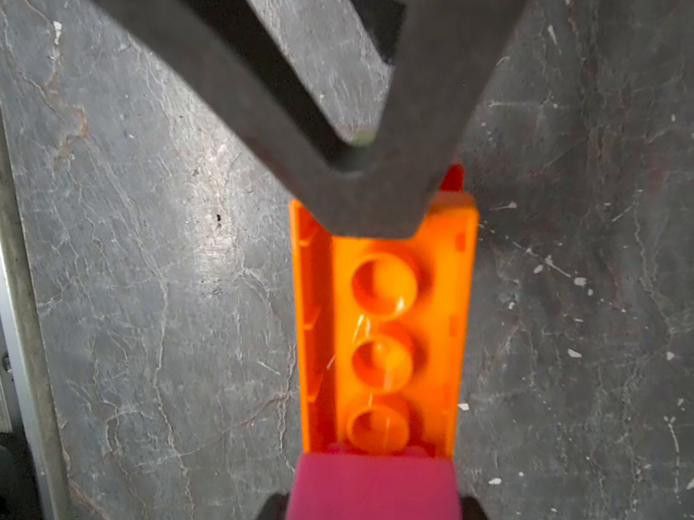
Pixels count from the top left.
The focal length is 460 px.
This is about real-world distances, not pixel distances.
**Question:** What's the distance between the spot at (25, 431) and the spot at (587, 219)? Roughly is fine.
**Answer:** 33 centimetres

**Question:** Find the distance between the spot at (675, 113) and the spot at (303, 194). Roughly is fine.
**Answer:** 18 centimetres

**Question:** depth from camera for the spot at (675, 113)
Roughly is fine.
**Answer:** 18 centimetres

